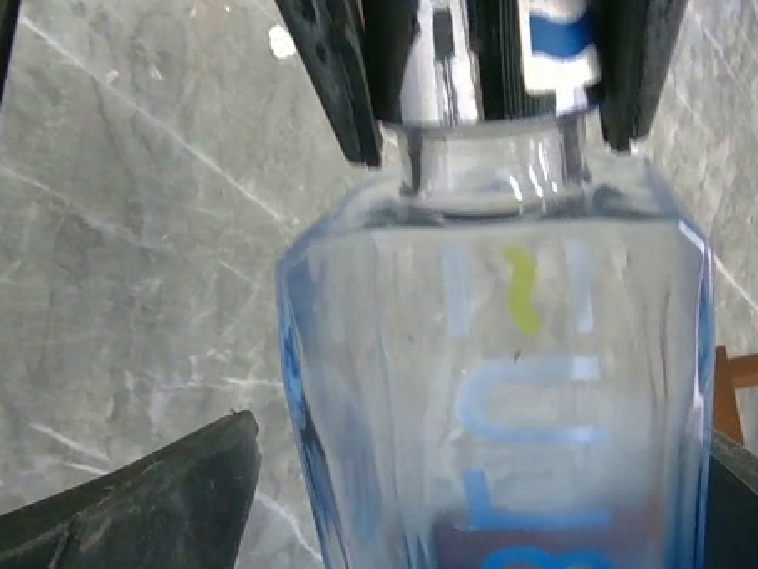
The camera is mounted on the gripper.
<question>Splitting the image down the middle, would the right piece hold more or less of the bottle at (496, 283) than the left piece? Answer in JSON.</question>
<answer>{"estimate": "more"}</answer>
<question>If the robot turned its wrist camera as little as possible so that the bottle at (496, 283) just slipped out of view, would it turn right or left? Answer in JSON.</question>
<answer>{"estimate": "left"}</answer>
